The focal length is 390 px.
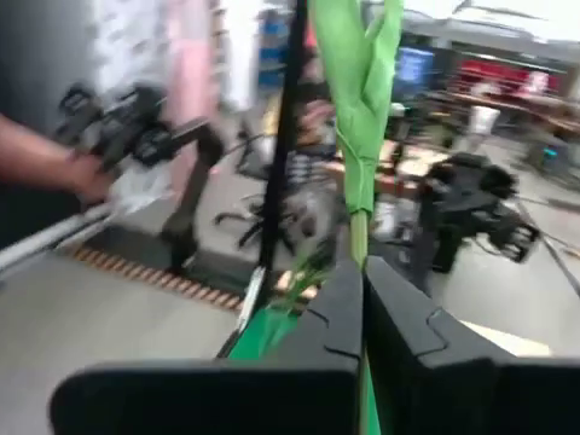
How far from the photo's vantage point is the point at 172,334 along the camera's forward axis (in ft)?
7.426

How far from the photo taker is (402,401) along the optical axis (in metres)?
0.067

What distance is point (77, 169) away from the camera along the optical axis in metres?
0.772

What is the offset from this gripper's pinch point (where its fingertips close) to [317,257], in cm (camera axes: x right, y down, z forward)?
(3.2, 5.5, 59.5)

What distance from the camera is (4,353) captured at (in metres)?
1.998

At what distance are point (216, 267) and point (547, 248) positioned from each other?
11.896 feet

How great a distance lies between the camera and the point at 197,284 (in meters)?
2.726

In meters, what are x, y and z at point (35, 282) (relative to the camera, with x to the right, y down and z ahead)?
(-1.575, 0.402, 2.521)

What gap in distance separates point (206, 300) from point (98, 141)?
1.932 metres

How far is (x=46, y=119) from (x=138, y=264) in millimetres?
1103

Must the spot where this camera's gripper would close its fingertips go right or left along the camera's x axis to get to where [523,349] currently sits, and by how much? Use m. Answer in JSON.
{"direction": "right", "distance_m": 0.616}

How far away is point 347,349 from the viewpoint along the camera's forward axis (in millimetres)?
61

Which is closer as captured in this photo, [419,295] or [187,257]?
[419,295]

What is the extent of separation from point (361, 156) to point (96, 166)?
0.772 m

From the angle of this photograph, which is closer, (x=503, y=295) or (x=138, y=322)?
(x=138, y=322)

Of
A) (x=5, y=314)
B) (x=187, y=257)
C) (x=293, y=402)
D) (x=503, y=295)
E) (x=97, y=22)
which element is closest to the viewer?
(x=293, y=402)

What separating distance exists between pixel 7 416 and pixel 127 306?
0.804m

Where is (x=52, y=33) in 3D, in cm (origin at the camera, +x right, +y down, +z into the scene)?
(-144.2, -112.3, 245.9)

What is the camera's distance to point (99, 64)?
2828 millimetres

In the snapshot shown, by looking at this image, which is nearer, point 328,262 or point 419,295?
point 419,295

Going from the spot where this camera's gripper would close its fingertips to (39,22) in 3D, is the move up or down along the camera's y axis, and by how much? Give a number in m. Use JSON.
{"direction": "up", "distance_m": 1.159}

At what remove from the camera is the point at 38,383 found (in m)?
1.869

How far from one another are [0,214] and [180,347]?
1435mm

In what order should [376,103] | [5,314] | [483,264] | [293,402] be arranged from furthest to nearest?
1. [483,264]
2. [5,314]
3. [376,103]
4. [293,402]

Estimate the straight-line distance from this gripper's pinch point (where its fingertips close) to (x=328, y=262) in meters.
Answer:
0.599

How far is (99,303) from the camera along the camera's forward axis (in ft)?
7.917

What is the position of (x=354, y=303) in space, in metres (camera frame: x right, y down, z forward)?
(0.013, 0.017, 0.078)
